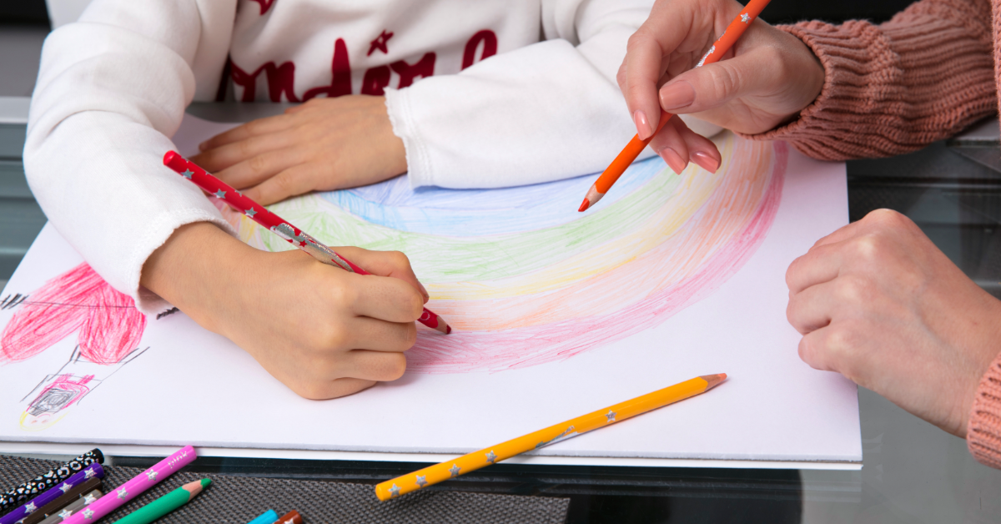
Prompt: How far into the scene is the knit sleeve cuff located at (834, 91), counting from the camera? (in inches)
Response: 20.4 in

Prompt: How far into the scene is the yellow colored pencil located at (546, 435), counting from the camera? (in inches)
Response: 15.9 in

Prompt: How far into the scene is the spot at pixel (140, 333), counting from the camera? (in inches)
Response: 19.0 in

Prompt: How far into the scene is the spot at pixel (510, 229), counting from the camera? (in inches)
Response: 21.0 in

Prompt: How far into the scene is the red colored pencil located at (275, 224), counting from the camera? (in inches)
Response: 16.1 in

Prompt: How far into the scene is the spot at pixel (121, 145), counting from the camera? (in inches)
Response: 19.4 in

